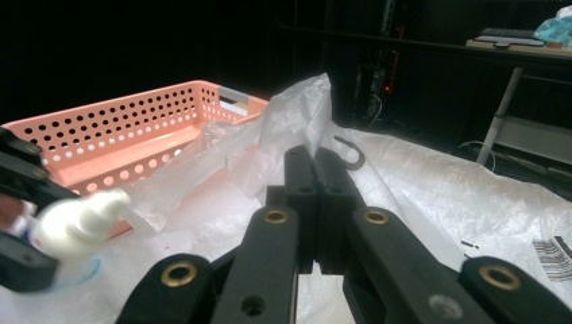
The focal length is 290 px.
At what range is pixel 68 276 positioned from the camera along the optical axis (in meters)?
0.270

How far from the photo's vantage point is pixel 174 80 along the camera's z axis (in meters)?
1.324

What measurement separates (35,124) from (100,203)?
35.8 cm

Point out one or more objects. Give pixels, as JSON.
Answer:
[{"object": "bag", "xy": [304, 115]}]

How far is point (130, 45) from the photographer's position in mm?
1122

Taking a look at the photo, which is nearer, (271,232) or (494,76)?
(271,232)

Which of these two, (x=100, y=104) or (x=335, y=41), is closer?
(x=100, y=104)

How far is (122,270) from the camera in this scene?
0.274 meters

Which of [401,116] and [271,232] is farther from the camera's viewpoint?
[401,116]

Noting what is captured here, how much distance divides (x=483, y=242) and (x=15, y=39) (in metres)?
1.248

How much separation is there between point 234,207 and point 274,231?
293mm

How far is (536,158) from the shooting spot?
1342 millimetres

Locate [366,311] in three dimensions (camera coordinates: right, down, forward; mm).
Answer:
(19, 35, 68)

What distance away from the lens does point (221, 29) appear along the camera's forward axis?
4.639ft

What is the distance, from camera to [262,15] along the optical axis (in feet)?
4.499

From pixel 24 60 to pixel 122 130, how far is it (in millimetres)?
757

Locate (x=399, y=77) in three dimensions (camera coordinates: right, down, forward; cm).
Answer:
(74.6, -55.3, 189.1)

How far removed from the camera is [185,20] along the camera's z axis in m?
1.268
